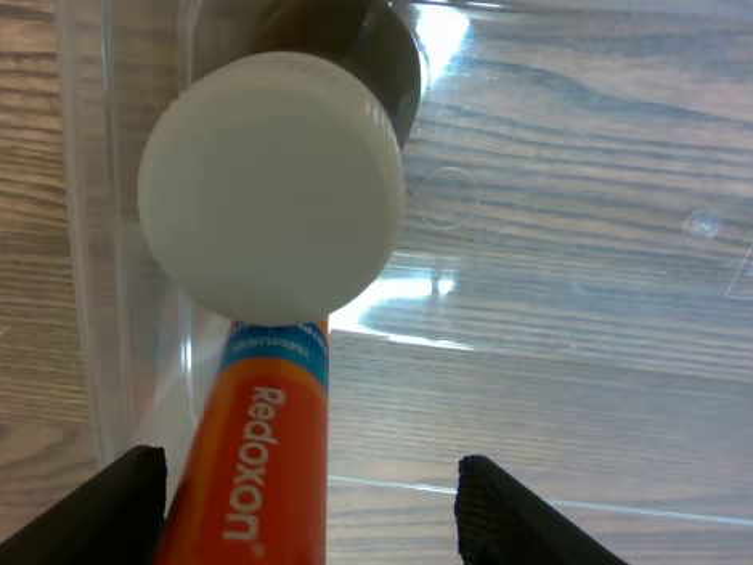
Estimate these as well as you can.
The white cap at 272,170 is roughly 2.8 cm across.
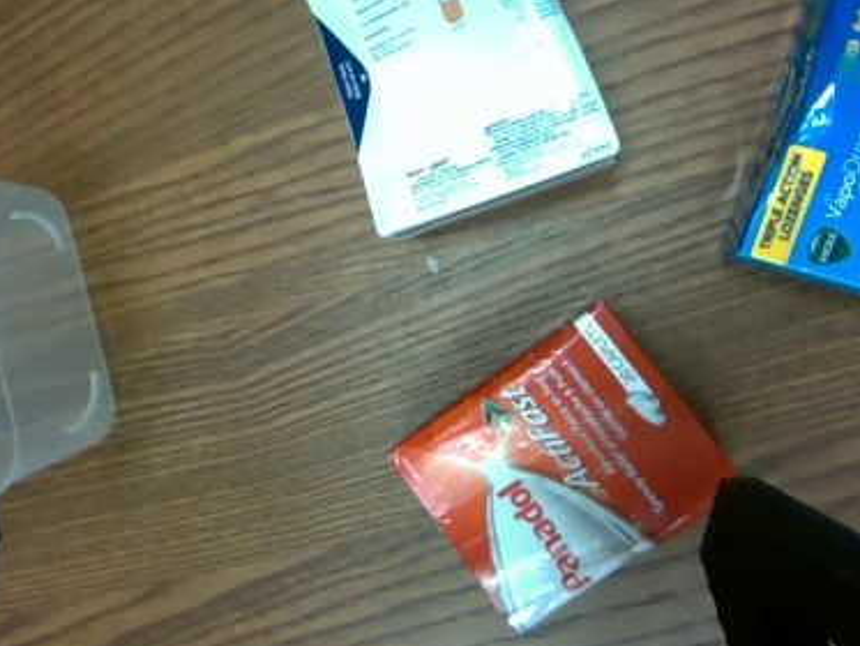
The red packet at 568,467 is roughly 8.3 cm across.
